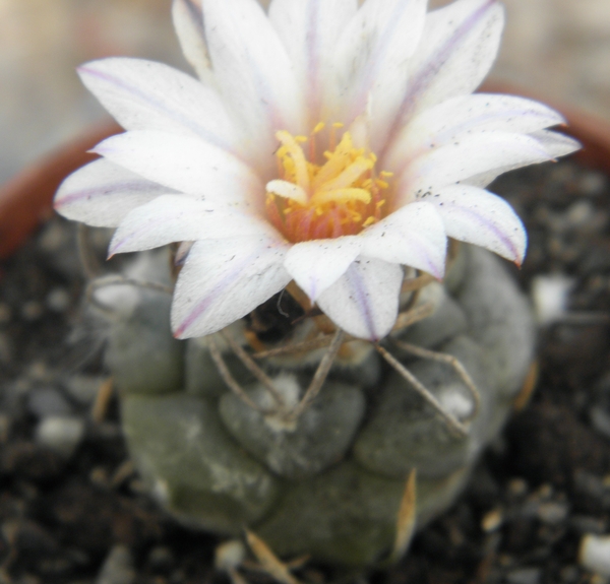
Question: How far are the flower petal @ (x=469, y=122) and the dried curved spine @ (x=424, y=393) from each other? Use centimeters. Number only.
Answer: 1.9

